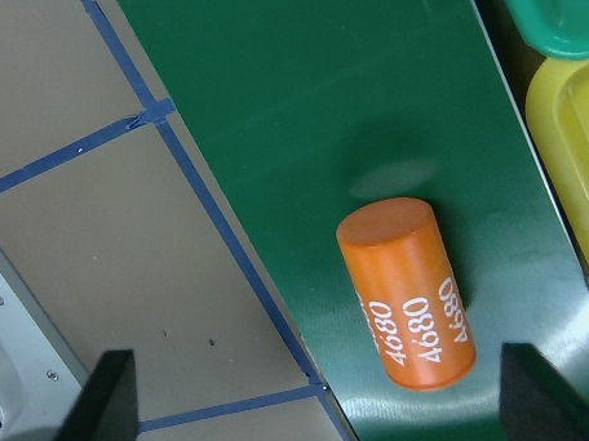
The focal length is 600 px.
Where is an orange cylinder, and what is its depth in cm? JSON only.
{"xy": [389, 240], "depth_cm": 26.2}
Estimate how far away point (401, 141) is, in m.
0.281
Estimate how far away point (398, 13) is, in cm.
25.9
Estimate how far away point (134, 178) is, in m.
0.418
